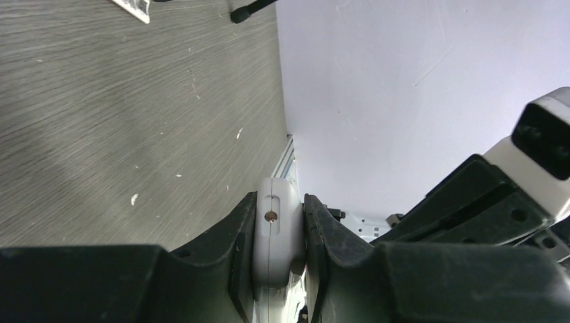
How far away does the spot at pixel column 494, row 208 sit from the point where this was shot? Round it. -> about 18cm
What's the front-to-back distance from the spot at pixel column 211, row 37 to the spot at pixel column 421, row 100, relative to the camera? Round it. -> about 32cm
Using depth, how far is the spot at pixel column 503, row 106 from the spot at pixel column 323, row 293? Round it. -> about 78cm
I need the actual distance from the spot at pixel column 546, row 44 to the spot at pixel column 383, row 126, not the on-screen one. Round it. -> about 35cm
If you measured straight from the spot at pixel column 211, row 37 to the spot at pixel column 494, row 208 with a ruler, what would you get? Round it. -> about 34cm
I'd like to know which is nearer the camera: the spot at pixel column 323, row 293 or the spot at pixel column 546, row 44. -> the spot at pixel column 323, row 293
